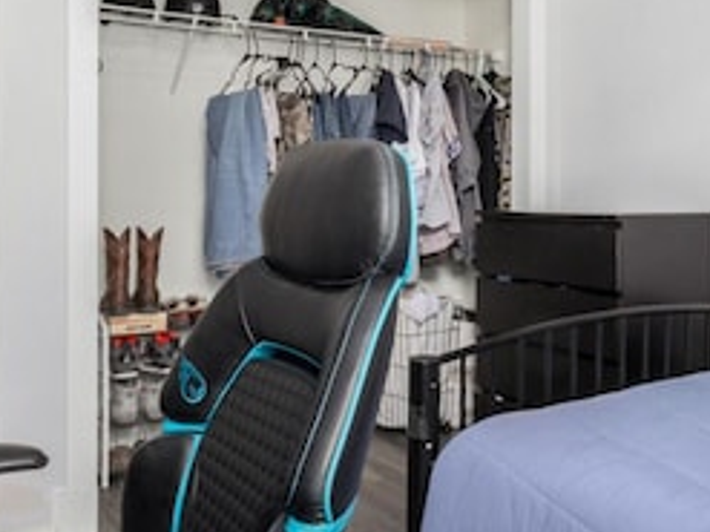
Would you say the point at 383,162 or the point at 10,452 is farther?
the point at 10,452

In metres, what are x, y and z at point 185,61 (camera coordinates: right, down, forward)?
(-0.72, -0.89, 3.65)

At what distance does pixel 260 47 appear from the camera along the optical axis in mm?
3769

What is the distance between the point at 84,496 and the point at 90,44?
1.35 meters

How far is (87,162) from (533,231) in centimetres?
145

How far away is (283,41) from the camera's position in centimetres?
379

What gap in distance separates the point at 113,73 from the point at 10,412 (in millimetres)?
1492

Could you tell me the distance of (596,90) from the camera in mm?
3282

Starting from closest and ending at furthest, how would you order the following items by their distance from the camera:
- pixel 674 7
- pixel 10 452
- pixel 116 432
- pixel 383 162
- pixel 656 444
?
pixel 383 162, pixel 10 452, pixel 656 444, pixel 674 7, pixel 116 432

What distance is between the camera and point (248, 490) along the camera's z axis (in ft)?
3.79

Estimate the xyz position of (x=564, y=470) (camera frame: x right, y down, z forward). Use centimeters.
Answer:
(41, 38, 167)

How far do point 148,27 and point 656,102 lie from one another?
82.4 inches

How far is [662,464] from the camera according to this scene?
162 centimetres

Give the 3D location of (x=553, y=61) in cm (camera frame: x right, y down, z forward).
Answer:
(86, -88, 349)

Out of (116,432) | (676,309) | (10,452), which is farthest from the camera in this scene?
(116,432)

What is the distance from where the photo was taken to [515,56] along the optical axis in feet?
11.6

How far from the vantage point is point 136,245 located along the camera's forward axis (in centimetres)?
356

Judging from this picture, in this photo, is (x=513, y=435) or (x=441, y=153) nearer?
(x=513, y=435)

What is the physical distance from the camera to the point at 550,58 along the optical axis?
349cm

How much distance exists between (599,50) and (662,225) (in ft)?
3.15

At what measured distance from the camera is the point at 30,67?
2.53 metres

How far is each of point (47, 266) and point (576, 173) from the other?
2012 millimetres
